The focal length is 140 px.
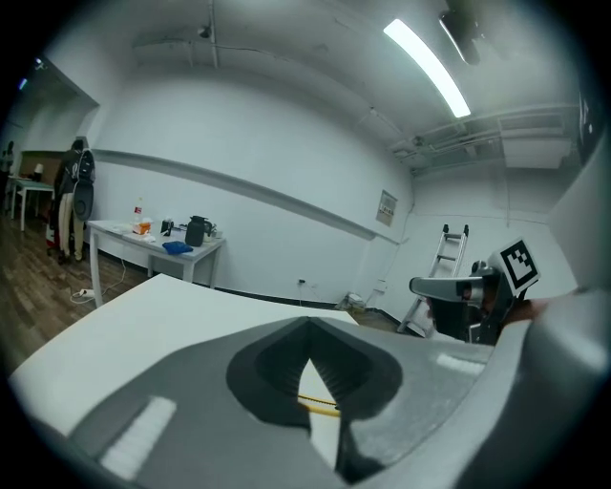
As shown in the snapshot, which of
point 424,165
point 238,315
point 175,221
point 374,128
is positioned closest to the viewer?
point 238,315

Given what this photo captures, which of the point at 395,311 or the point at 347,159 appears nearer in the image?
the point at 347,159

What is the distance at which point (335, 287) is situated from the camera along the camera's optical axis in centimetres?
224.5

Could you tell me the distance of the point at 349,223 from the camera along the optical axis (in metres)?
2.09

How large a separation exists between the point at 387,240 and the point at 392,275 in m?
0.70

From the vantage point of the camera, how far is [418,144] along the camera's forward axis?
5.230 ft

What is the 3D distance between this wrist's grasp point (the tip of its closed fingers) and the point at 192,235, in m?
1.15

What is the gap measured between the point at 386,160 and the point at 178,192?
3075 mm

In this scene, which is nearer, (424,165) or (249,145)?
(249,145)

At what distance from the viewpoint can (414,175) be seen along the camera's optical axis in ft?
7.74

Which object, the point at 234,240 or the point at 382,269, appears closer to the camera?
the point at 234,240

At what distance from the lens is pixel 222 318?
14.31 inches

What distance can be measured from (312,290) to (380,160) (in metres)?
2.37

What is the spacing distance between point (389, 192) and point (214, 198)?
103.64 inches

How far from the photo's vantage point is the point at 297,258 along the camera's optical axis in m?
1.94

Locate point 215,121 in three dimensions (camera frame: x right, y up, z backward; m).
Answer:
(-1.077, 1.449, -1.217)

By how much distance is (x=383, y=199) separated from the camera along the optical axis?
2154 mm

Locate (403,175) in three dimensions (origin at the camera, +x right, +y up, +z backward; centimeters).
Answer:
(182.2, 130.6, -226.6)

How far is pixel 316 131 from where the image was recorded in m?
1.62

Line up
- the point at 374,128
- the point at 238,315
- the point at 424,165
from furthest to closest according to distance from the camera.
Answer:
1. the point at 424,165
2. the point at 374,128
3. the point at 238,315

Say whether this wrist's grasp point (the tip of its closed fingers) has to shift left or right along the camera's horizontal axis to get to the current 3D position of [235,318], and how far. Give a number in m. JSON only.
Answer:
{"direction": "left", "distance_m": 0.225}

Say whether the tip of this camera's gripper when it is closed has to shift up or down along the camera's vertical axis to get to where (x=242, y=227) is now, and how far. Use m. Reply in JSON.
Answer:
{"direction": "up", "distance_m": 0.253}

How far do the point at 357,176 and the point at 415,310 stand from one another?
226.2 centimetres

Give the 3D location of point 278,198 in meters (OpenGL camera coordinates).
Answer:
(-0.349, 0.569, -1.705)

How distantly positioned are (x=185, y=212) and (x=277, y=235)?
3.799 feet

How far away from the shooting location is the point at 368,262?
7.692ft

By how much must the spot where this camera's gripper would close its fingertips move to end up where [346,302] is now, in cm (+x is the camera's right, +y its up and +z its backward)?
(56.1, -78.5, -185.0)
